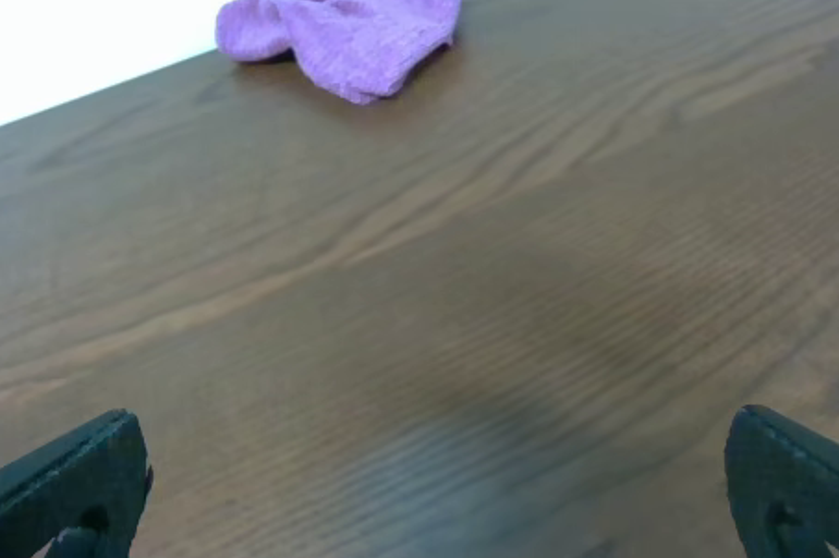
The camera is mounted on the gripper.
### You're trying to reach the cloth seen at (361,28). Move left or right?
For alignment with the cloth seen at (361,28), the direction of travel is left.

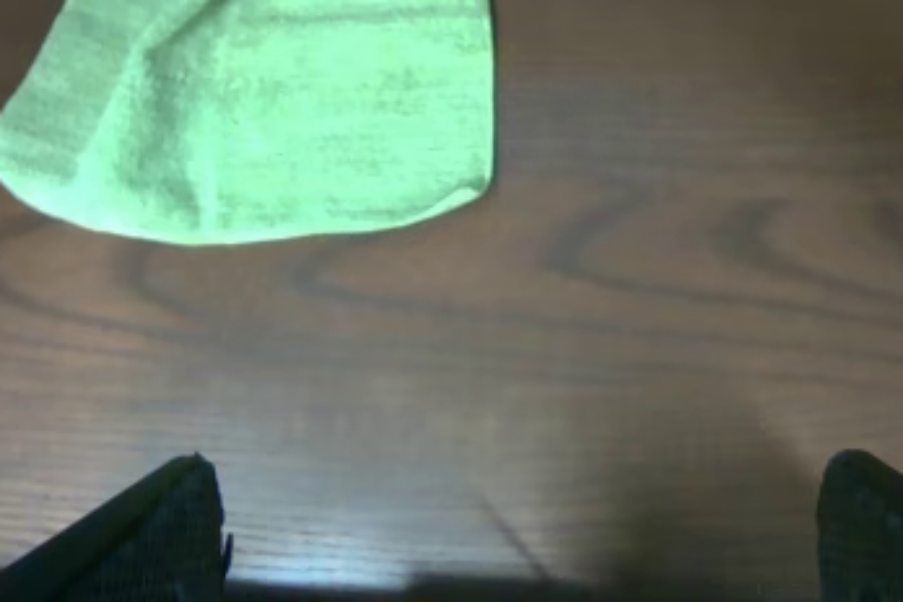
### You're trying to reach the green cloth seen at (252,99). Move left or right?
For alignment with the green cloth seen at (252,99), the direction of travel is left.

